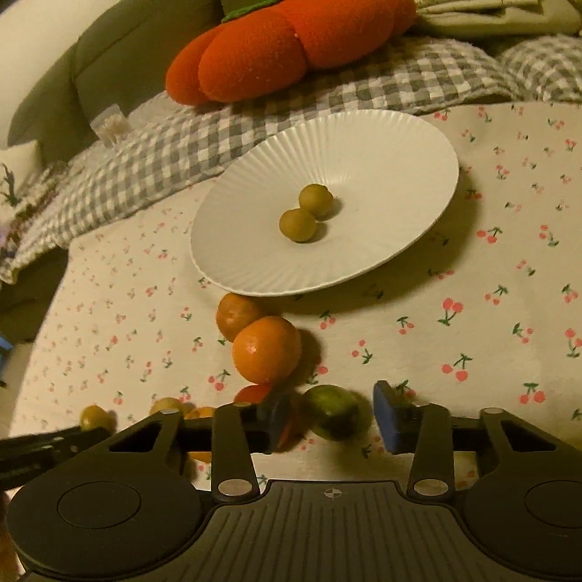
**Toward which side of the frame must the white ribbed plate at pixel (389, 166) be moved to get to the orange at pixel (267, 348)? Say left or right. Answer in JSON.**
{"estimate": "left"}

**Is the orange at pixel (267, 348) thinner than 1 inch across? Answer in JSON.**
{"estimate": false}

